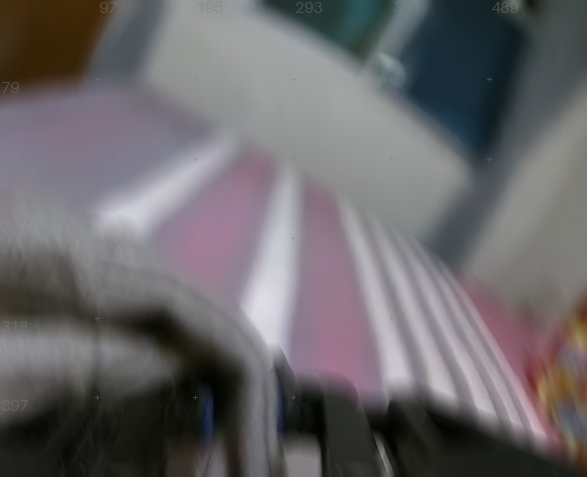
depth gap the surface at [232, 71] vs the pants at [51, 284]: 1700 mm
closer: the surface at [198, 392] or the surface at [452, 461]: the surface at [452, 461]
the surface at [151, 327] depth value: 101 mm
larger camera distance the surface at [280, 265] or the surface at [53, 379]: the surface at [280, 265]
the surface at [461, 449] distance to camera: 66 mm
